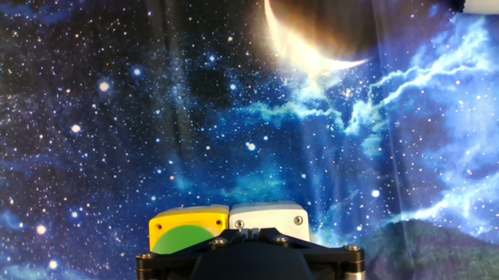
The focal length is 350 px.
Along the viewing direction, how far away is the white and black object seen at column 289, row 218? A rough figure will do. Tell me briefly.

About 0.31 meters from the camera.

